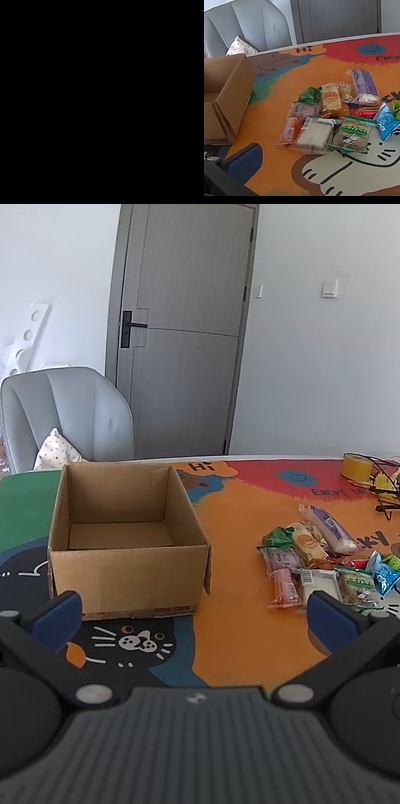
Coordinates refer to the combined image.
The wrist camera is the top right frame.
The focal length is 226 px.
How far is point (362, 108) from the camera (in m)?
0.418
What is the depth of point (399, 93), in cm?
48.3
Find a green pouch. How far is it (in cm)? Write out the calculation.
Location: (309, 95)
Endpoints: (299, 95), (321, 95)
Size in pixels = 321 − 299 = 22 px
Real size ≈ 4.6 cm
Distance = focal length × real size / size in pixels = 226 × 4.6 / 22 = 47.3 cm
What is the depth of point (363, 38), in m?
0.783
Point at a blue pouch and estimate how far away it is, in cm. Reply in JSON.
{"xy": [386, 121], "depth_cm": 36.7}
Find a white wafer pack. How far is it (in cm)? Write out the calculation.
Location: (313, 135)
Endpoints: (300, 132), (331, 139)
Size in pixels = √((331 − 300)² + (139 − 132)²) = 32 px
Real size ≈ 5.4 cm
Distance = focal length × real size / size in pixels = 226 × 5.4 / 32 = 38.1 cm
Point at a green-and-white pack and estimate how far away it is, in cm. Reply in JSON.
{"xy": [354, 135], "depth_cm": 35.7}
